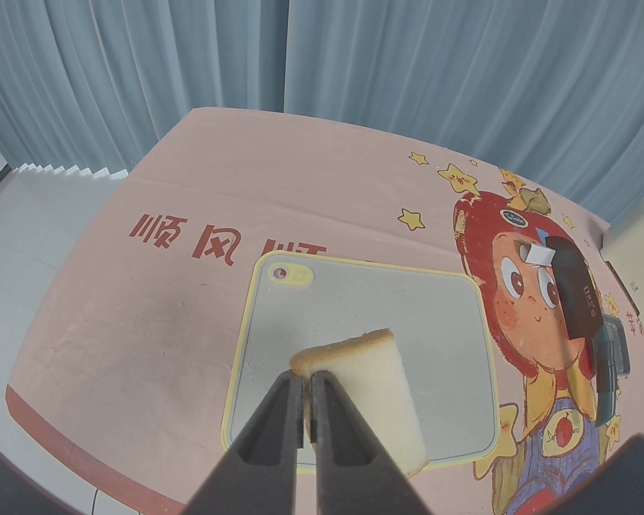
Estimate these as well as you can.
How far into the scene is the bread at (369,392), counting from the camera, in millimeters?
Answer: Depth: 87 millimeters.
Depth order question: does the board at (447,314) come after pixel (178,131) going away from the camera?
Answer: nope
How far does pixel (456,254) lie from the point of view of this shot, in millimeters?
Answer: I'd say 294 millimeters.
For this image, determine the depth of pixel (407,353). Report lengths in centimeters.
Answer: Roughly 21.6 centimeters from the viewpoint.
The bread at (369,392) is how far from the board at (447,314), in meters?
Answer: Approximately 0.195 meters.
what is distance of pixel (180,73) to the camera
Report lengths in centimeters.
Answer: Around 74.2 centimeters.
